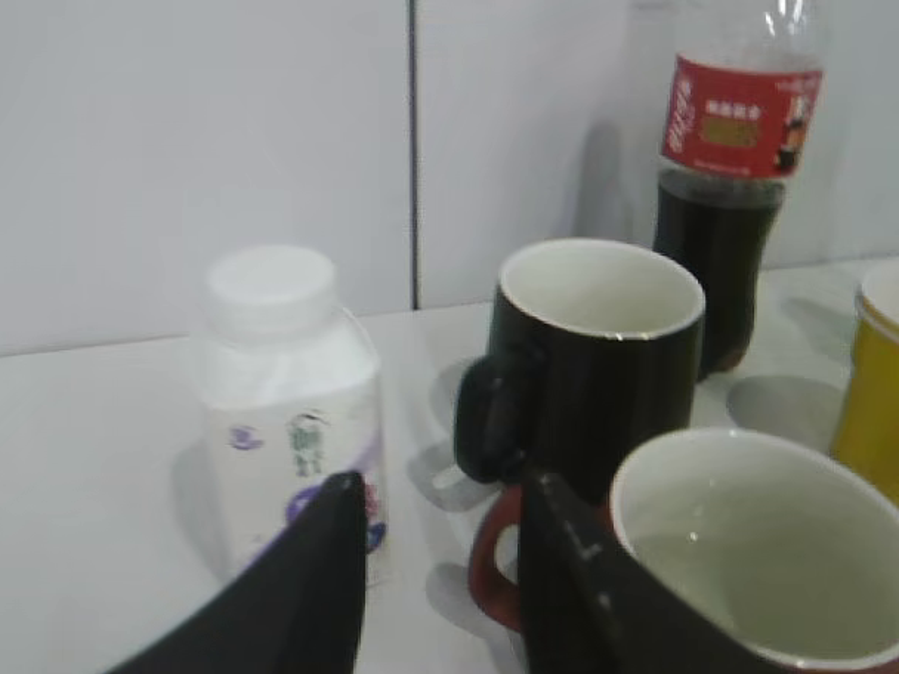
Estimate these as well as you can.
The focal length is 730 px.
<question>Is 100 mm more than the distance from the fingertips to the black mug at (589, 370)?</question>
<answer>nope</answer>
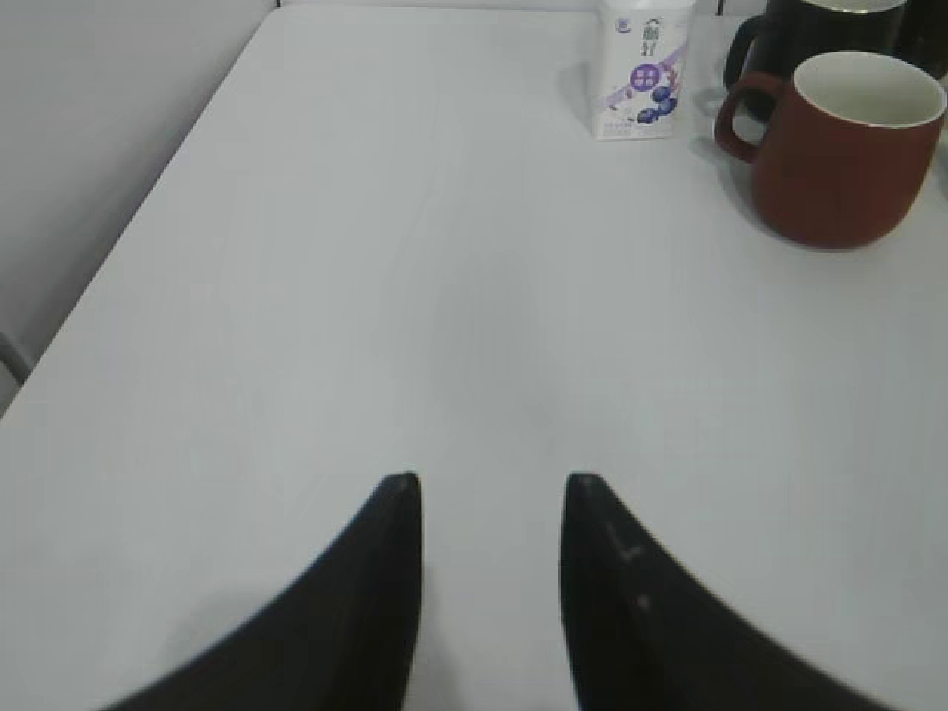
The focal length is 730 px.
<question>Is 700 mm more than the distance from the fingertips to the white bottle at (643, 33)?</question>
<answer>yep</answer>
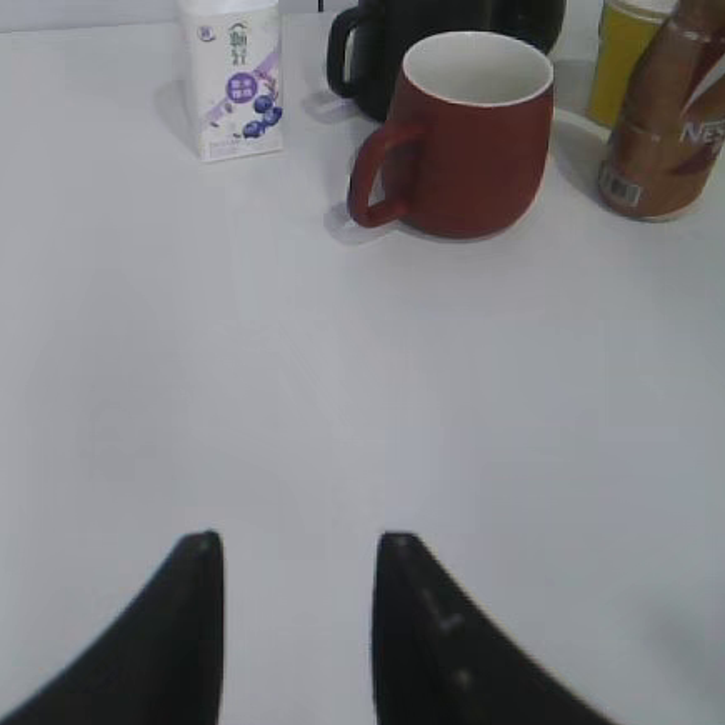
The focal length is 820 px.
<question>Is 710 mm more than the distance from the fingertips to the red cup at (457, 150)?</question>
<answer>yep</answer>
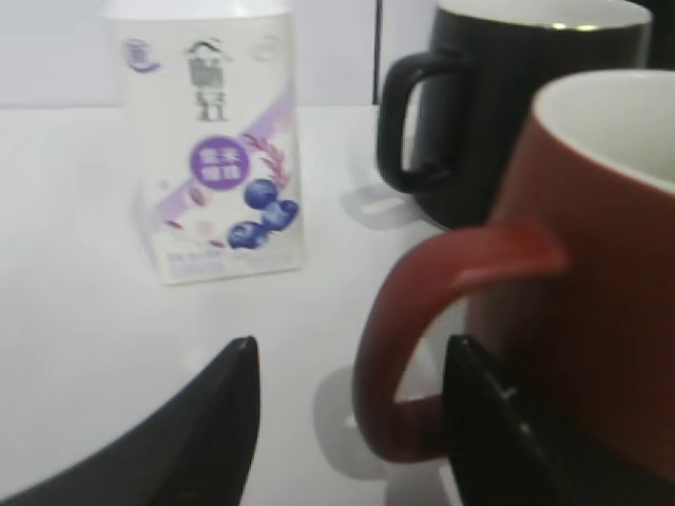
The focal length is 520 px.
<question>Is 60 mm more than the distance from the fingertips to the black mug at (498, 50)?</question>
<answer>nope</answer>
